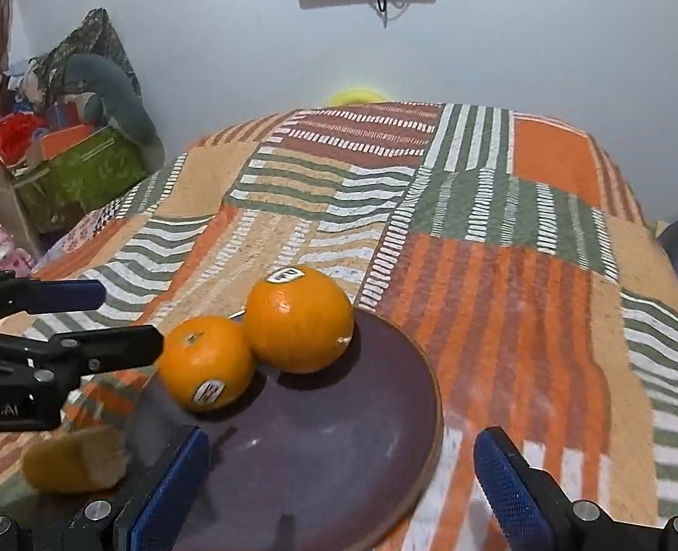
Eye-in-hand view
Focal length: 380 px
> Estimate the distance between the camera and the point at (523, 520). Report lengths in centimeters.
Around 6.7cm
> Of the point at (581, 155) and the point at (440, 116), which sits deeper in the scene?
The point at (440, 116)
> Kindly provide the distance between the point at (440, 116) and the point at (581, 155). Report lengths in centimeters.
Around 20.2cm
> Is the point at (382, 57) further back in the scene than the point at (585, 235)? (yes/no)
Yes
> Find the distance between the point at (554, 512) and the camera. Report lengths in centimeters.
Around 6.1cm
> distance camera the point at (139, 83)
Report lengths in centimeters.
Around 130.7cm
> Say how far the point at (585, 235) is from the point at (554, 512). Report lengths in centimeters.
Around 33.2cm
